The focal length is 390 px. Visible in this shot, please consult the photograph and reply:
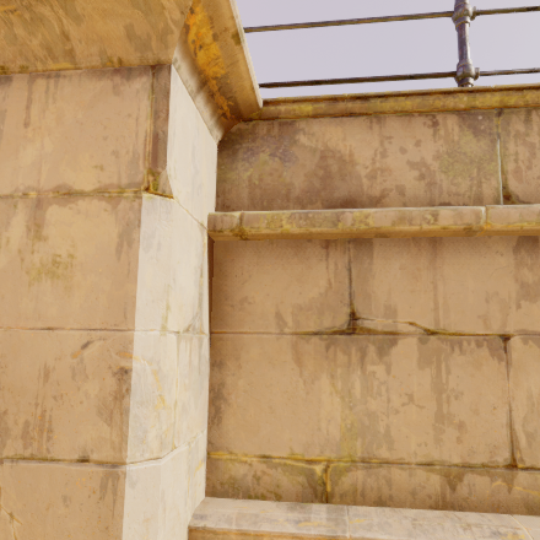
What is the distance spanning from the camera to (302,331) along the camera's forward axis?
1.98 metres

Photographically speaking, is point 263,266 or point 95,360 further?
point 263,266

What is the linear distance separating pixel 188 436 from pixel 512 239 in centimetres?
180

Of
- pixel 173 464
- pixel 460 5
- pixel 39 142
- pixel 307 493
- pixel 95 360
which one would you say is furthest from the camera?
pixel 460 5

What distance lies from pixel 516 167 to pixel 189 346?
1.84m

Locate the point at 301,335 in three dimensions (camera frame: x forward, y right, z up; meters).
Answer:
(1.98, 0.16, -0.34)

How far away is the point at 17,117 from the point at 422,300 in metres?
1.95

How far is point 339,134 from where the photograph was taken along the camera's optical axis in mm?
2159

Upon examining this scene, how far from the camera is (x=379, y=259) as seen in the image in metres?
2.00

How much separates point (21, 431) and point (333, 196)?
171 centimetres

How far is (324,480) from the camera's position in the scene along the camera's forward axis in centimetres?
183

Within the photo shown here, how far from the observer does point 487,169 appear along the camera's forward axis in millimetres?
2005

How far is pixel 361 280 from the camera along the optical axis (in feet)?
6.53

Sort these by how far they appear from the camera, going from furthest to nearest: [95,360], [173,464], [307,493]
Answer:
[307,493] → [173,464] → [95,360]

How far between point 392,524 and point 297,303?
1077mm

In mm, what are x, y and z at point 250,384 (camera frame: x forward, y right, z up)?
(1967, -95, -590)

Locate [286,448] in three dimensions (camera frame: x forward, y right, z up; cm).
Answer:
(188, 8, -89)

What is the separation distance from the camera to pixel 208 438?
194 centimetres

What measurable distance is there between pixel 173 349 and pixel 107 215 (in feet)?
1.87

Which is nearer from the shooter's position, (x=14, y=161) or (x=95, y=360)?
(x=95, y=360)

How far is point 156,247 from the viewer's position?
1.52 meters

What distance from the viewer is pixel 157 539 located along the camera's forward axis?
1356mm
